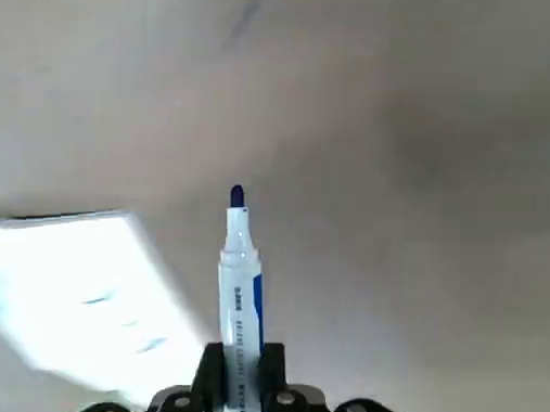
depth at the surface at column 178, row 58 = 7 inches.
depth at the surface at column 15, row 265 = 14 inches.
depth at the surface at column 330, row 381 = 11 inches.
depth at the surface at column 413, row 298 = 8 inches.
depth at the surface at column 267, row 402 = 4 inches.
